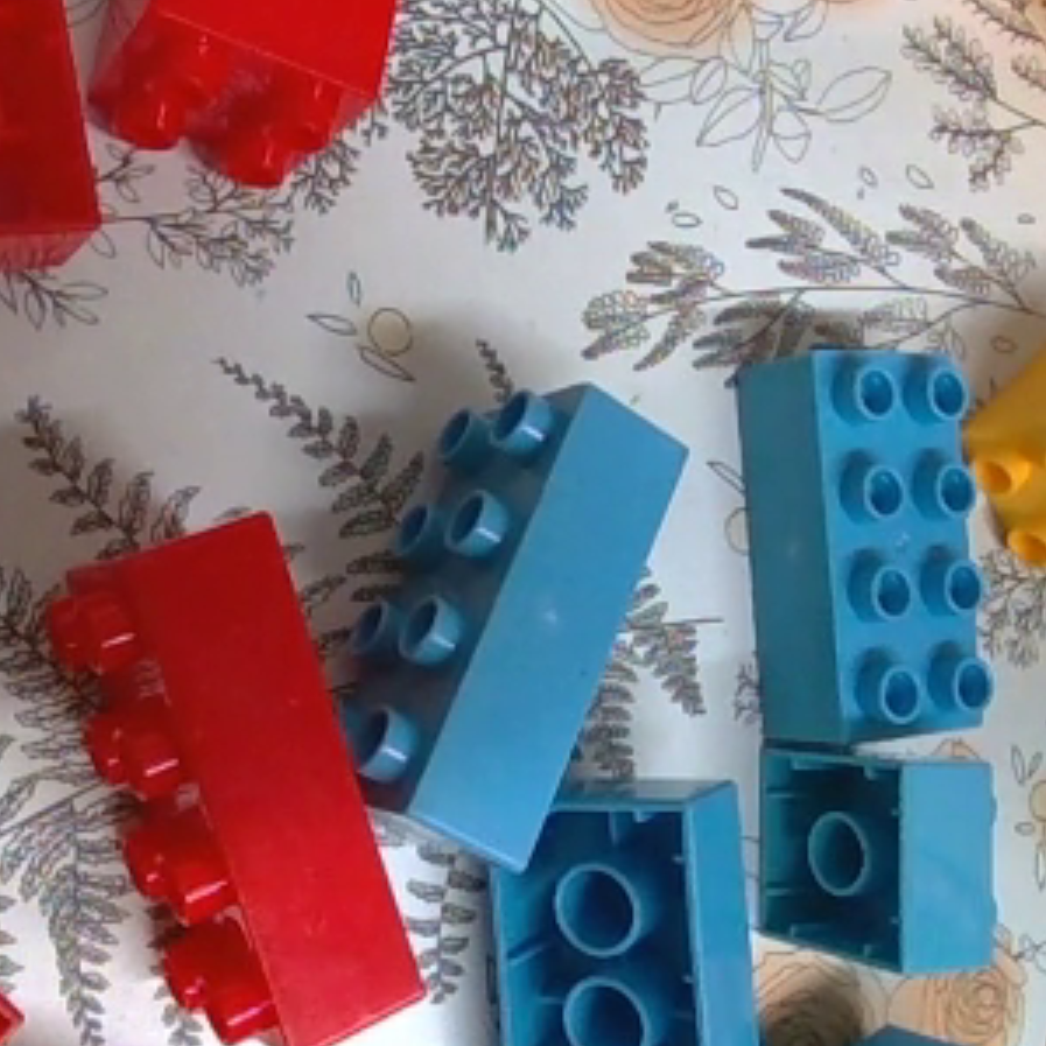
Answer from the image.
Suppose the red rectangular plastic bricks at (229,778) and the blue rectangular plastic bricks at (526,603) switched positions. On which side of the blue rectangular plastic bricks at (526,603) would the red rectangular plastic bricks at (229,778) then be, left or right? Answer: right
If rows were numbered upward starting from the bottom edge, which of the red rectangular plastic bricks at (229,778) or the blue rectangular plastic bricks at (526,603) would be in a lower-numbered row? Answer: the red rectangular plastic bricks
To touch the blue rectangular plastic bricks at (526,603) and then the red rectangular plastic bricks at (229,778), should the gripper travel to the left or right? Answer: left
